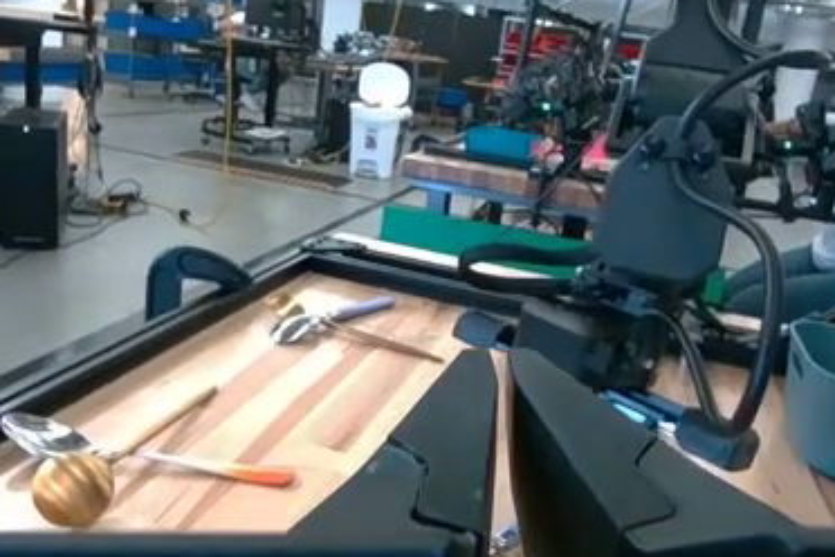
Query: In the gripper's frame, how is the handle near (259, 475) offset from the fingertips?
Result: left: 4.6 inches / down: 8.5 inches / forward: 10.5 inches
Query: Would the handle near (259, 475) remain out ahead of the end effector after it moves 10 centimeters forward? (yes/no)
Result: yes
